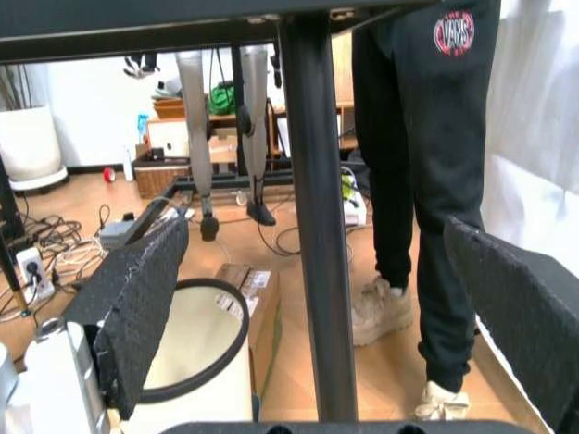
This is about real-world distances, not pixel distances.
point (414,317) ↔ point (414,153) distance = 64.9 cm
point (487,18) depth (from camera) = 55.4 cm
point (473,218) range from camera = 64.2 cm
